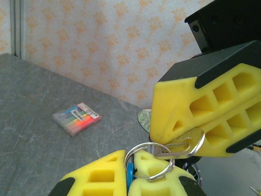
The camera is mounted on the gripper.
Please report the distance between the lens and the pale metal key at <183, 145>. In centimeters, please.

8.2 cm

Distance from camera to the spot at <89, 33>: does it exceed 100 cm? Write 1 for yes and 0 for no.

0

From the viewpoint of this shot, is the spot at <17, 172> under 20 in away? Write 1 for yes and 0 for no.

1

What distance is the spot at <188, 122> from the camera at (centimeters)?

8.1 cm

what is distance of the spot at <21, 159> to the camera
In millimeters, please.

373 mm

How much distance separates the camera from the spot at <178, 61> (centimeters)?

67.4 cm

